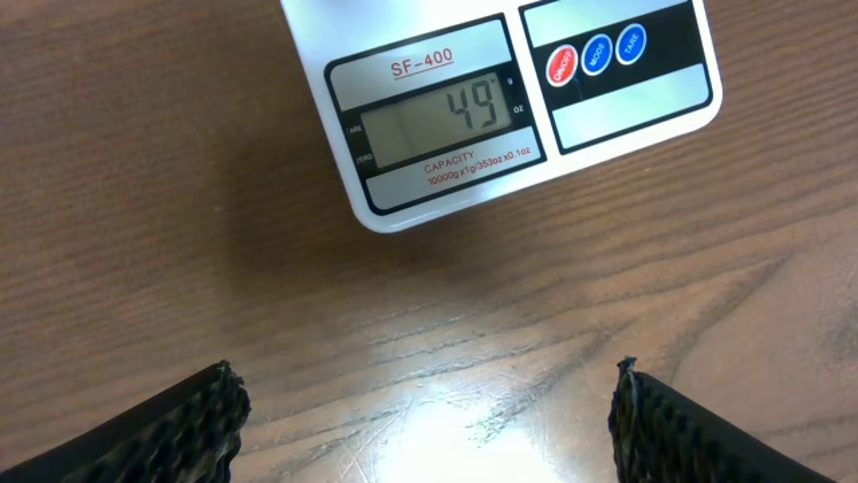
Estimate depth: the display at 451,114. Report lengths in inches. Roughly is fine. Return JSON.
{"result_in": 6}
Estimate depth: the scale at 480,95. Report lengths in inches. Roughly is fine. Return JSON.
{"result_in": 6}
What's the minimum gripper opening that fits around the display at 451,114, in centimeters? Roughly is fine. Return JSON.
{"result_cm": 2}
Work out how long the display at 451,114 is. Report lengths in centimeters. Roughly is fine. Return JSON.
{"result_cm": 5}
